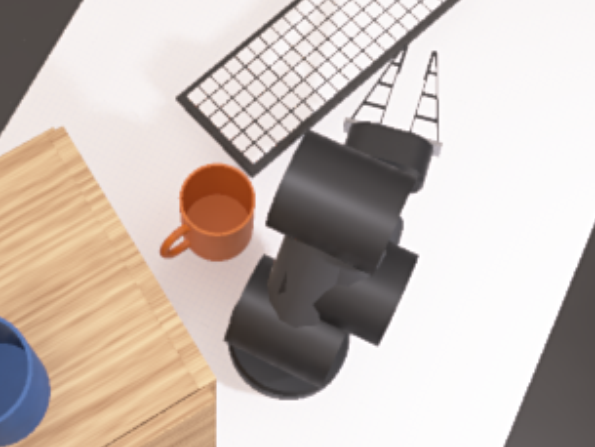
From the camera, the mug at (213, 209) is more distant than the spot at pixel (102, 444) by 0.40 meters.
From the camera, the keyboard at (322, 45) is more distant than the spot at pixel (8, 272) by 0.42 meters.
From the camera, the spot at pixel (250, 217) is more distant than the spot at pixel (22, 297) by 0.27 meters.
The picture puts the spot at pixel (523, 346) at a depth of 1.28 meters.
